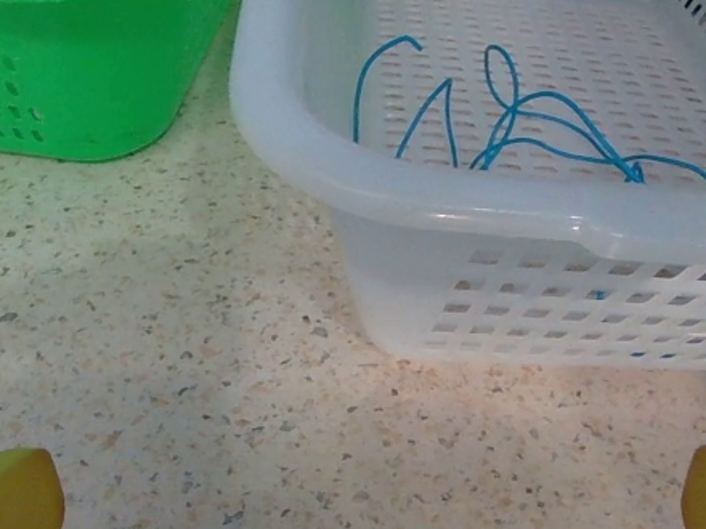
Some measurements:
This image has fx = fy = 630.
Operator: Relative to the gripper, is the green basket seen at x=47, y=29 on the left?
Robot: yes
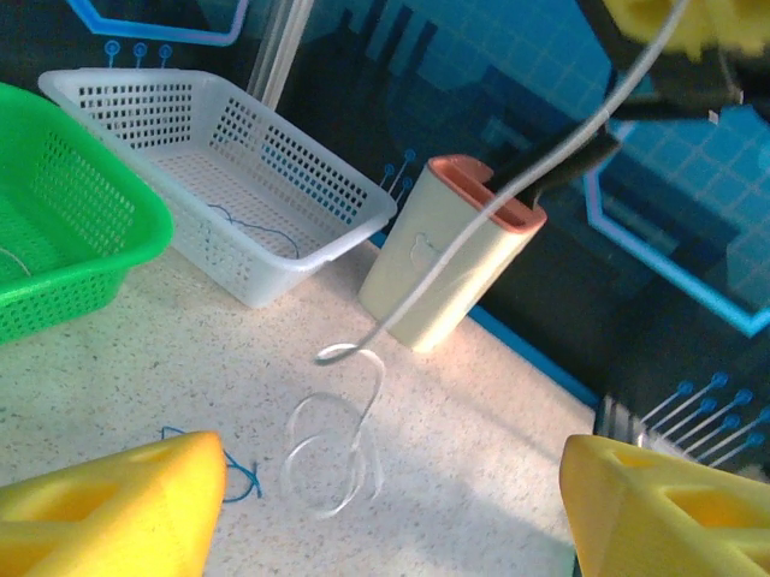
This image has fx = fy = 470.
Operator: Relative to the gripper, is the beige holder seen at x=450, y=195 on the left?
Robot: no
